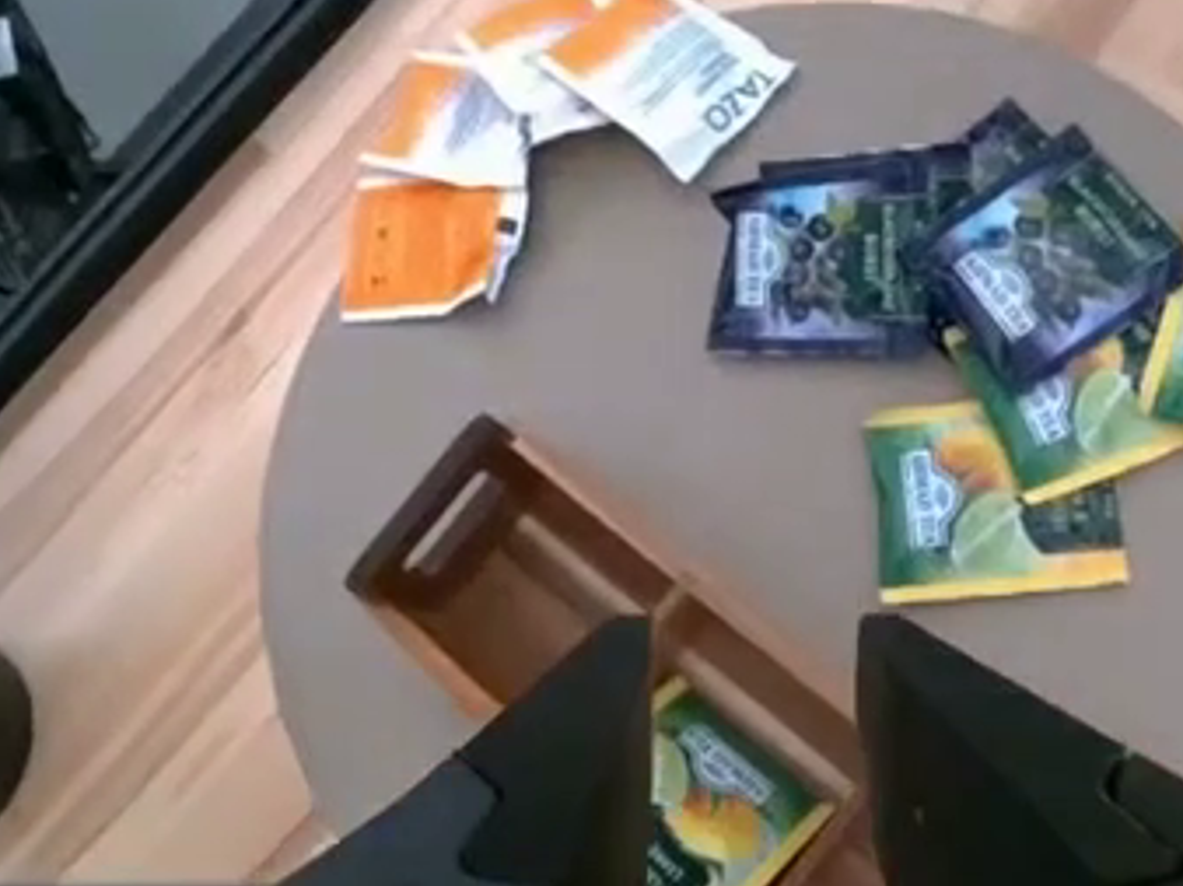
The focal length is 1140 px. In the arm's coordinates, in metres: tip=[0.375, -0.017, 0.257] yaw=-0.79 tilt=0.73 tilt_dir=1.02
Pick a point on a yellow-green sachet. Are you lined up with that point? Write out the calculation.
Yellow-green sachet: pixel (719, 817)
Where the gripper would land if lowered straight down: (873, 828)
Error right in the image ~ -0.042 m
Error up in the image ~ 0.002 m
Image right, in the arm's axes = (cos(yaw), sin(yaw)) = (cos(-0.79), sin(-0.79)) = (0.704, -0.710)
Image up, in the arm's axes = (-sin(yaw), cos(yaw)) = (0.710, 0.704)
Move = error right * image right + error up * image up = -0.042 * (0.704, -0.710) + 0.002 * (0.710, 0.704) = (-0.028, 0.031) m
Goal = tip + move = (0.375, -0.017) + (-0.028, 0.031) = (0.347, 0.014) m
Length of the move = sqrt((-0.028)**2 + 0.031**2) = 0.042 m
Lined up (within 0.02 m)? 0.042 >= 0.02, so no
